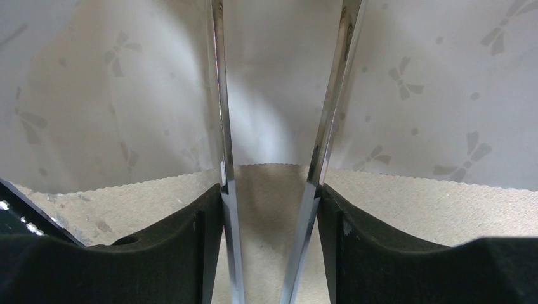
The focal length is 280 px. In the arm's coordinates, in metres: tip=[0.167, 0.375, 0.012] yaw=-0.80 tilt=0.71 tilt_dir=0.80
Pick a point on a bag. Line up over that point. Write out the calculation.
Bag: pixel (412, 95)
Going straight down, the gripper lands at: (271, 184)
Error right in the image ≈ 0.067 m
Error up in the image ≈ 0.048 m
Image right, in the arm's axes = (cos(yaw), sin(yaw)) = (cos(-0.80), sin(-0.80)) = (0.697, -0.717)
Image up, in the arm's axes = (-sin(yaw), cos(yaw)) = (0.717, 0.697)
Move = error right × image right + error up × image up = 0.067 × (0.697, -0.717) + 0.048 × (0.717, 0.697) = (0.081, -0.015) m
New position = tip + move = (0.167, 0.375) + (0.081, -0.015) = (0.248, 0.360) m
Length of the move = √(0.081² + (-0.015)²) = 0.082 m
Lined up already (within 0.02 m)? 0.082 ≥ 0.02, so no
